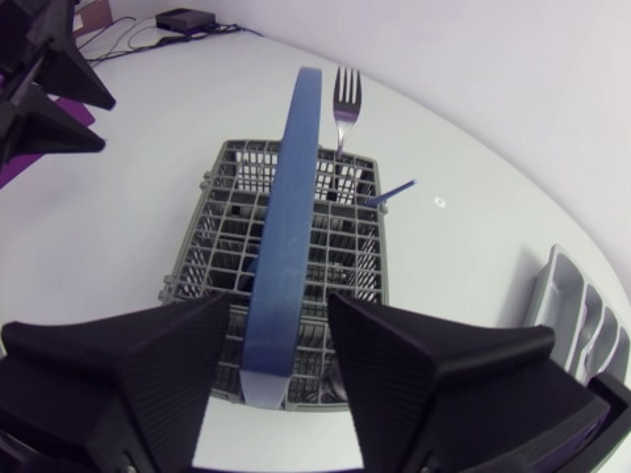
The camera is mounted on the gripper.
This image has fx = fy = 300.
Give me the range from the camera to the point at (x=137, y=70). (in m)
The depth is 0.577m.

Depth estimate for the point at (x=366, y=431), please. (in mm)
Looks like 83mm.

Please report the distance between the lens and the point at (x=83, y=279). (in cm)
Its depth is about 28.1cm.

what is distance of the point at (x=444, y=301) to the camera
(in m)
I'd estimate 0.339m.

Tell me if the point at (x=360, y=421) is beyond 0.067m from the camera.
yes

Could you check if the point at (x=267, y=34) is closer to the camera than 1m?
yes

